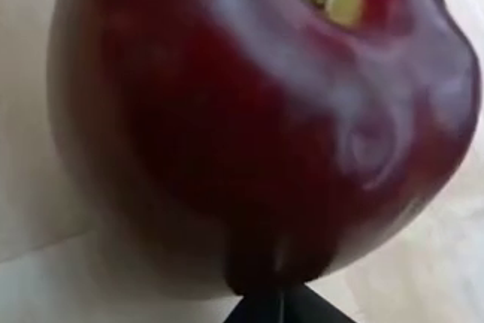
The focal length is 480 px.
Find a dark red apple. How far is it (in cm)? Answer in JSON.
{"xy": [266, 77], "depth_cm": 6.2}
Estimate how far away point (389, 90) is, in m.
0.07
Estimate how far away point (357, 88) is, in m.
0.07
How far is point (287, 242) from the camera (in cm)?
7.2
